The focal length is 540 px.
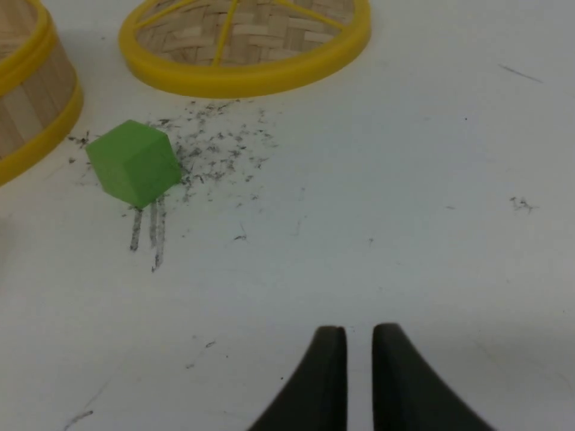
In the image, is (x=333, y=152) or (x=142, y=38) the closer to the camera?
(x=333, y=152)

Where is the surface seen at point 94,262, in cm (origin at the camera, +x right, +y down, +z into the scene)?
(-10.5, 2.6, 30.8)

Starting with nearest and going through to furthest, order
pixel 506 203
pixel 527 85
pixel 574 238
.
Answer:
pixel 574 238 → pixel 506 203 → pixel 527 85

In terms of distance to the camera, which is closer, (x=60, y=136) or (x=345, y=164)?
(x=345, y=164)

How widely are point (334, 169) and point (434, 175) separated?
6.3cm

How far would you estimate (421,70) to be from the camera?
1.412 ft

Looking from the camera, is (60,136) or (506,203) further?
(60,136)

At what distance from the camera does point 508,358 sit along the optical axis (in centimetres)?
23.2

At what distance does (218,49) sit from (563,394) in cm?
34.1

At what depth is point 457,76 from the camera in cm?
41.7

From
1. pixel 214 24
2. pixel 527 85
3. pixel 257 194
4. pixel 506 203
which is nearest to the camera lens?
pixel 506 203

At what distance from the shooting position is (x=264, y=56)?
0.427 metres

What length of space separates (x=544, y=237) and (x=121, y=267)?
229 millimetres

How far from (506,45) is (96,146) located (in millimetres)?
333

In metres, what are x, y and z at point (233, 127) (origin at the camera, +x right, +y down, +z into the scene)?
(-0.038, -0.063, 0.395)

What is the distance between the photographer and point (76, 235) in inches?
12.84

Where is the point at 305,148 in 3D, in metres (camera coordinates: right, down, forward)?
(0.012, -0.045, 0.367)

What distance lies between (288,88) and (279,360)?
0.243m

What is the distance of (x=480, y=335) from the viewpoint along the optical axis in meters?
0.243

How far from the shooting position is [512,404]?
217mm

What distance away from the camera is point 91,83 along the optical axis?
1.529 ft

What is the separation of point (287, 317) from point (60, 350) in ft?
0.351

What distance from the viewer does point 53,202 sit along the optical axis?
1.156 feet
